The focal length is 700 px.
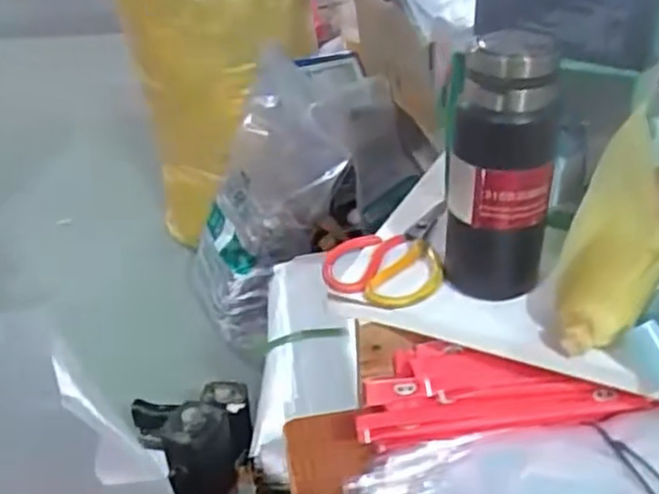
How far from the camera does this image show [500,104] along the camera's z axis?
51.3 cm

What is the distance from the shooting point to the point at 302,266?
1.215 m

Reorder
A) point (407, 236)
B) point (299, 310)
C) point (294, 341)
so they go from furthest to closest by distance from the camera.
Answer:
point (299, 310), point (294, 341), point (407, 236)

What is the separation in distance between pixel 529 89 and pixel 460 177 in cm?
8.6

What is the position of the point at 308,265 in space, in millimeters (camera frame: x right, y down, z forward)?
(-36, 32, 1212)

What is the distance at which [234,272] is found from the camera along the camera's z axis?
1456 mm

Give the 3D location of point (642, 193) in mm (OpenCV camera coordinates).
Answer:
(247, -42, 548)

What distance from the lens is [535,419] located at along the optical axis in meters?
0.568

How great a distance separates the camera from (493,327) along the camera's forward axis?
58.0cm

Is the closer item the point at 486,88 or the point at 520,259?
the point at 486,88

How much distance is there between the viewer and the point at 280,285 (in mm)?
1192

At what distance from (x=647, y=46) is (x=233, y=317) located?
1096 mm

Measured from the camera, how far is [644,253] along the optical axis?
0.537 metres

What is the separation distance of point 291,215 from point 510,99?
93.1cm

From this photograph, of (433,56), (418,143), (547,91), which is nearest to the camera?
(547,91)

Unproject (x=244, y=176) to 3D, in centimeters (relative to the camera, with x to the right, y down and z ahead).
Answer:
(-17.6, -14.6, 145.5)

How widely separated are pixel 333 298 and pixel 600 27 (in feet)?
1.085

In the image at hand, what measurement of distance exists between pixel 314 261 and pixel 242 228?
0.284 m

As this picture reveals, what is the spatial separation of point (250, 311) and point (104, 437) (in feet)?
3.352

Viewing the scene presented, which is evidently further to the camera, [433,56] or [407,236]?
[433,56]

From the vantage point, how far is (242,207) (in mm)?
1463

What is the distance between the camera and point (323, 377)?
3.543ft

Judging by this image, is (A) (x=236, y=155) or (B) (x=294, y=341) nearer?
(B) (x=294, y=341)
